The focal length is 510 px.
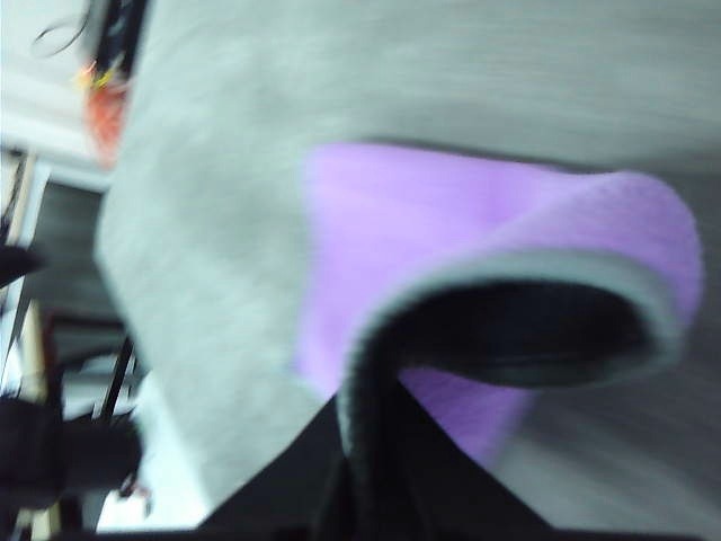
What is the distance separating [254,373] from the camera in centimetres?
31.3

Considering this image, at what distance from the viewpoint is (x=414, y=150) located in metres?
0.220

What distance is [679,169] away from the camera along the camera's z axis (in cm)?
13.9

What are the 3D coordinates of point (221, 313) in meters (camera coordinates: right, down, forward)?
(-0.106, 0.032, 0.363)

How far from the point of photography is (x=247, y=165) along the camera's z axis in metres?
0.370

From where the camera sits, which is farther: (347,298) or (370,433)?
(347,298)

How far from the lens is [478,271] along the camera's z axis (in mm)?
109

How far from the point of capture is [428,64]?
22.7 centimetres

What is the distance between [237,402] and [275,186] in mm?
140

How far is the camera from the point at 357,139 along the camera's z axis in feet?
0.864

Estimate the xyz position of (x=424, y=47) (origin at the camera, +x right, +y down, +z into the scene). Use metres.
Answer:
(0.024, -0.100, 0.231)

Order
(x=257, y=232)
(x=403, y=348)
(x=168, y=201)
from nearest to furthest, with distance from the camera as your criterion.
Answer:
1. (x=403, y=348)
2. (x=257, y=232)
3. (x=168, y=201)

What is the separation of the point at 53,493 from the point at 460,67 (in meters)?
0.428

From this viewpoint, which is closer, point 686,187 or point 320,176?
point 686,187

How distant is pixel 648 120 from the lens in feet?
0.484

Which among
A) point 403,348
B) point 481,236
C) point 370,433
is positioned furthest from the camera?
point 481,236

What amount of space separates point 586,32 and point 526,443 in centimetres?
13.4

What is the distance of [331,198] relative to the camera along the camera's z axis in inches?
9.87

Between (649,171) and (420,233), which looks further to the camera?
(420,233)

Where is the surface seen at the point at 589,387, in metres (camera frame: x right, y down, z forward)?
(0.064, 0.034, 0.148)

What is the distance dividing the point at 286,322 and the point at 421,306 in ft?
0.629

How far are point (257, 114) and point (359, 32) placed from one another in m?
0.121
